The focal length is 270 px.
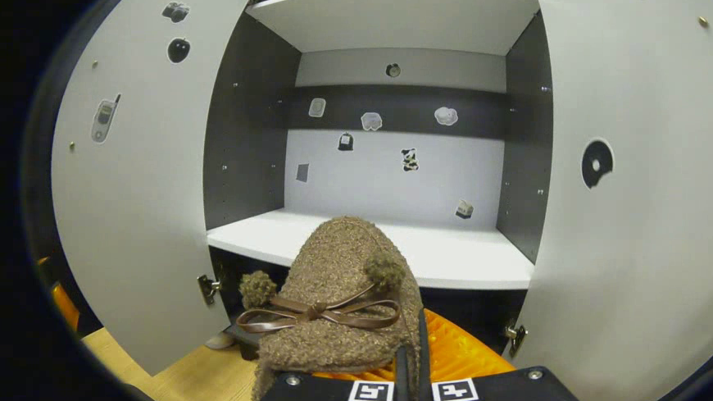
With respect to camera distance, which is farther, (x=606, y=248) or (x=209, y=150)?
(x=209, y=150)

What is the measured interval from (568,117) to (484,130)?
0.343 meters

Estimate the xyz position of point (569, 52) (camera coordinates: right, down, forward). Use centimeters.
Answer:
(20.3, -17.0, 15.4)

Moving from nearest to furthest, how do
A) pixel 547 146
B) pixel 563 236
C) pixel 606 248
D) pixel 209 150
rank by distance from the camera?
pixel 606 248 → pixel 563 236 → pixel 547 146 → pixel 209 150

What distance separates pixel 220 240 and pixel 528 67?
1.989 ft

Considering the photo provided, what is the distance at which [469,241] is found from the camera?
437 mm

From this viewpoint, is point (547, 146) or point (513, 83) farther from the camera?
point (513, 83)

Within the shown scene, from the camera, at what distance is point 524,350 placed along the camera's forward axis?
0.222 m

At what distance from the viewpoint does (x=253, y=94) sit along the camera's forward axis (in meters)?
0.460

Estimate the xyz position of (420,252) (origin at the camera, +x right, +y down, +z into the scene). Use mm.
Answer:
(94, 89, 379)

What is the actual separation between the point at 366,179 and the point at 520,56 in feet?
1.471

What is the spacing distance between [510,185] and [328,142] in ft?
1.371

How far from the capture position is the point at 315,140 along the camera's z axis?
610 millimetres

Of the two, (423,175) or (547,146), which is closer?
(547,146)

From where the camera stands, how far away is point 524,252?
34.7 cm

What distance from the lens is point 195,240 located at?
358 millimetres

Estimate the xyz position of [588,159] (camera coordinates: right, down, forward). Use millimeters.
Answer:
(190, -37, 151)

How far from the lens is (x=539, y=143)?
30.7cm

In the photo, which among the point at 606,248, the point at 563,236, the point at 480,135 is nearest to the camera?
the point at 606,248

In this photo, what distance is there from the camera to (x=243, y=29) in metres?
0.356

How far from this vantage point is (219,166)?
413 millimetres

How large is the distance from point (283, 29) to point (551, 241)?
0.629m

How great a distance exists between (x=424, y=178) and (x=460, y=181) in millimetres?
82
